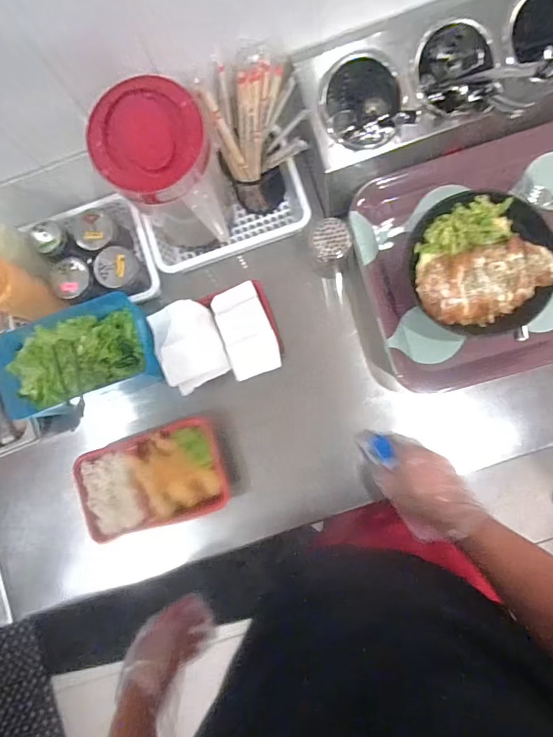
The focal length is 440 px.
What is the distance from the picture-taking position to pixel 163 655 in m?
0.553

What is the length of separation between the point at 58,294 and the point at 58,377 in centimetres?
15.1

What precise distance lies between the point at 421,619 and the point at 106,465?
1.747 feet

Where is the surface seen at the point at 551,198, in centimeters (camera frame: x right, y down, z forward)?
(38.2, -23.5, 59.4)

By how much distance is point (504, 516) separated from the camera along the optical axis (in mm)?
1378

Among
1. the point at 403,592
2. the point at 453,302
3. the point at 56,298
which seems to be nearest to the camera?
the point at 453,302

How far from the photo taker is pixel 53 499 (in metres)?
0.756

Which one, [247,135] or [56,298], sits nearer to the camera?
[247,135]

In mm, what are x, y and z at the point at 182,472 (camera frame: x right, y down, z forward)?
(-141, 159, 670)

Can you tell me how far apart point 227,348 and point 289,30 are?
404mm

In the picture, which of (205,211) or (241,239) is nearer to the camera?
(205,211)

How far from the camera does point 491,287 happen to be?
531 mm

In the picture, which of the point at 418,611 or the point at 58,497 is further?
the point at 58,497

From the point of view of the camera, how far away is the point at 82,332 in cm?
65.8

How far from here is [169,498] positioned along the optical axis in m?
0.676

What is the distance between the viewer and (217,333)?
2.171ft

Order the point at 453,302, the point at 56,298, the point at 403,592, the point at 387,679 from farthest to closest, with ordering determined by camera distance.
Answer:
1. the point at 56,298
2. the point at 403,592
3. the point at 387,679
4. the point at 453,302

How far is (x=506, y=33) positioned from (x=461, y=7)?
66 mm

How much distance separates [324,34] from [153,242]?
1.181 feet

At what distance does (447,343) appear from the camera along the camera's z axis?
1.935ft

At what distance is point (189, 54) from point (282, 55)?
4.56 inches

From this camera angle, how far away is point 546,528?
4.411 feet

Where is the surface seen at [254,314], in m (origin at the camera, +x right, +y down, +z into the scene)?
(-0.030, -0.078, 0.655)
